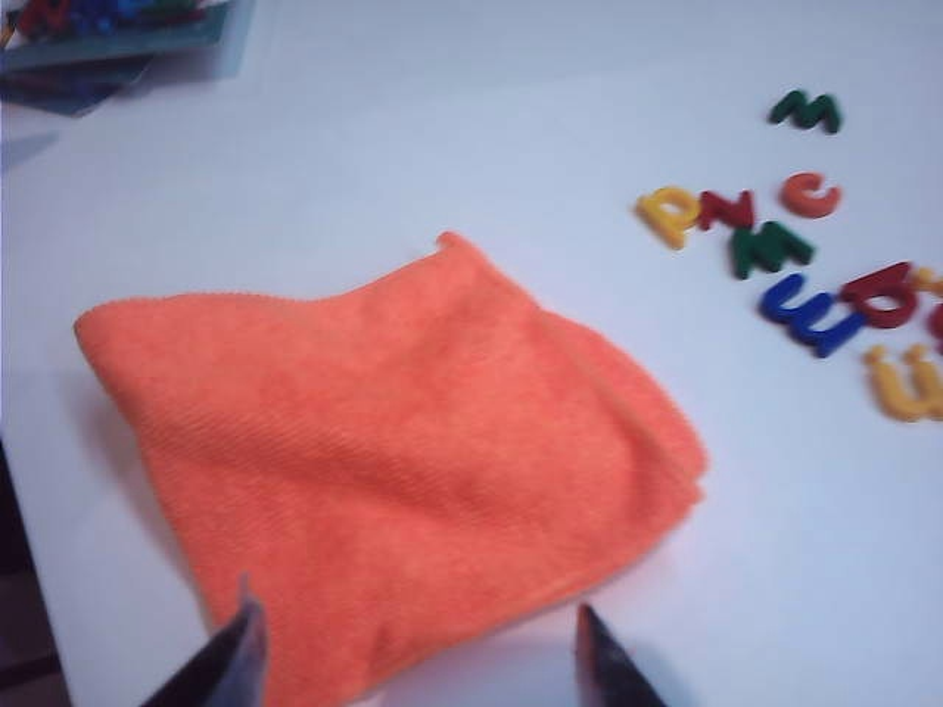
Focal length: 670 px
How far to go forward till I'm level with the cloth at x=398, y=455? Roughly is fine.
The cloth: 9 centimetres.
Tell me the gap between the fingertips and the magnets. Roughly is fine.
24 centimetres in a straight line.
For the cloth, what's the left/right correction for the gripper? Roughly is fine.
Just about 2 centimetres to the left.
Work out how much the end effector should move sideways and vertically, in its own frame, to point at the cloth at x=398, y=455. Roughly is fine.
Shift 2 centimetres to the left and 5 centimetres down.
